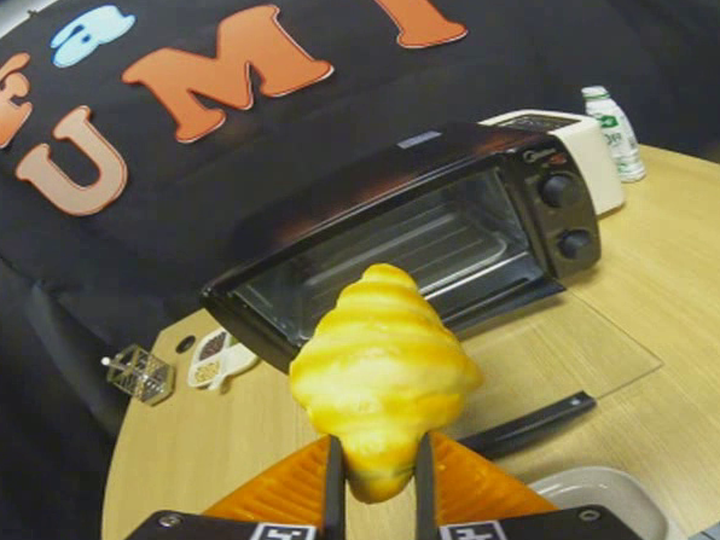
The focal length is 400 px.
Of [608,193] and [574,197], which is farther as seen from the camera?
[608,193]

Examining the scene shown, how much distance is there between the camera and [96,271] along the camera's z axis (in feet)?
3.267

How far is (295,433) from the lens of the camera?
41.6 centimetres

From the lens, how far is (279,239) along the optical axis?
0.354 meters

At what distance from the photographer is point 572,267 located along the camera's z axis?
349 millimetres

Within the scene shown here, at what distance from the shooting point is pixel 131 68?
27.45 inches

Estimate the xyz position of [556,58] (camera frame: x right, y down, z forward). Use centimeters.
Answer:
(46.5, -61.2, 74.8)

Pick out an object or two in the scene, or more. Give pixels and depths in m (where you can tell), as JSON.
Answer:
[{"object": "white appliance", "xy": [581, 143], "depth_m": 0.404}, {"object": "wire rack", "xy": [417, 251]}, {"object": "small clear wire-like box", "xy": [141, 372]}, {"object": "croissant", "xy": [381, 372], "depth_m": 0.136}]

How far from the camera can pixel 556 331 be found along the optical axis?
0.351 metres

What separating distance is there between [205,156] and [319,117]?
0.286 m

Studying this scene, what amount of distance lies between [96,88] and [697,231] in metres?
1.206

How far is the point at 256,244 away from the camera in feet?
1.243

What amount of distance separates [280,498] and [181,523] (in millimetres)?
33

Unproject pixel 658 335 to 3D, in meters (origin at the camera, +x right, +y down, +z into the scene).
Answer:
(0.273, 0.062, 0.282)

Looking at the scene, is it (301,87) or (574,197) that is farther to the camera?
(301,87)

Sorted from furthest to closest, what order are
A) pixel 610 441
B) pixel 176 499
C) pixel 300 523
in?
pixel 176 499 → pixel 610 441 → pixel 300 523

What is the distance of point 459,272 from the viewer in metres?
0.399

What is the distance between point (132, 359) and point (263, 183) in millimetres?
546
